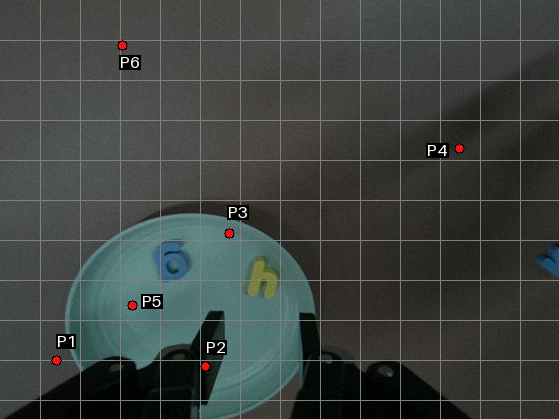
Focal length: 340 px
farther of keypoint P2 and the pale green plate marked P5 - the pale green plate marked P5
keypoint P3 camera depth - 27.9 centimetres
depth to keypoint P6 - 23.7 centimetres
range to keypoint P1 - 29.8 centimetres
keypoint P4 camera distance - 29.3 centimetres
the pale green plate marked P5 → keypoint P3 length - 10.7 centimetres
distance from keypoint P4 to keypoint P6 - 28.1 centimetres
